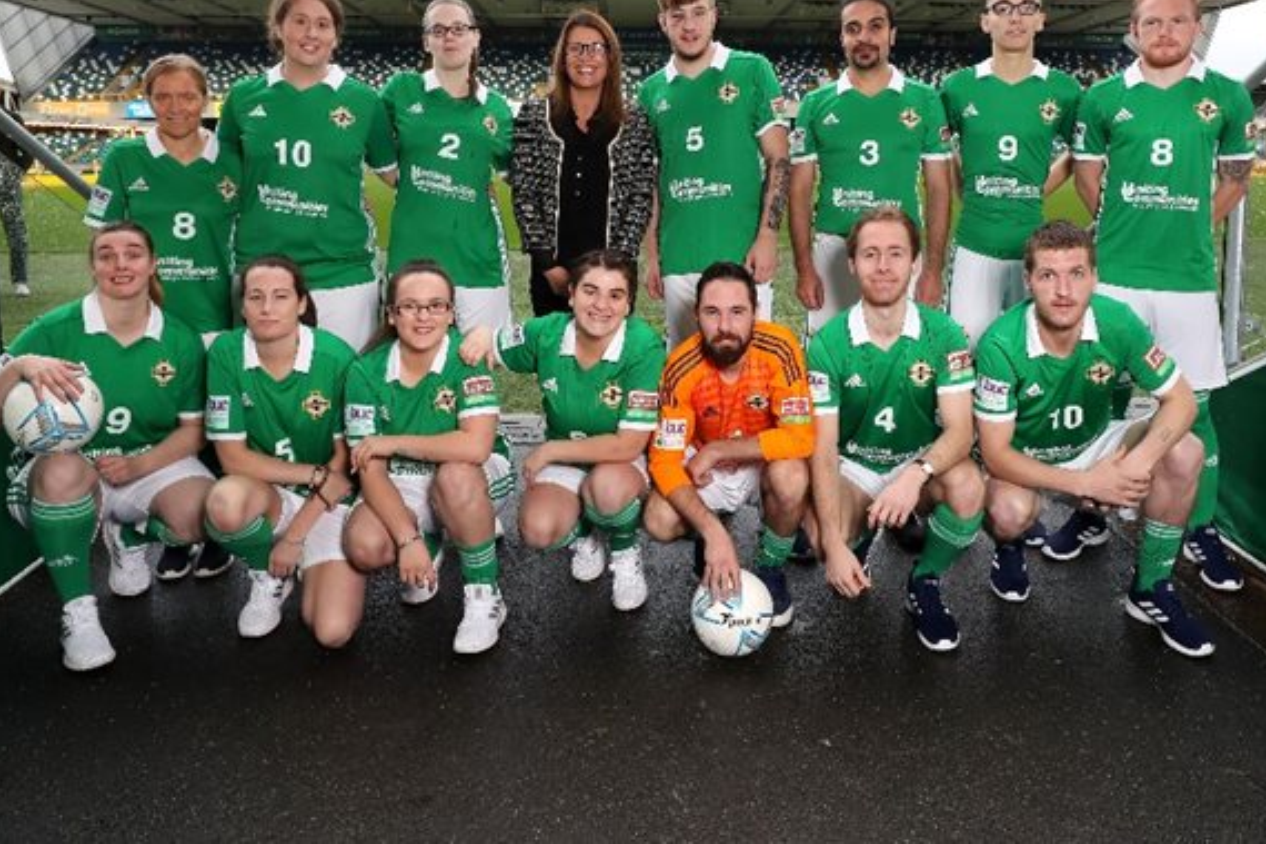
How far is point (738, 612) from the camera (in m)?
3.117
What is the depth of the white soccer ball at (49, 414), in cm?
315.8
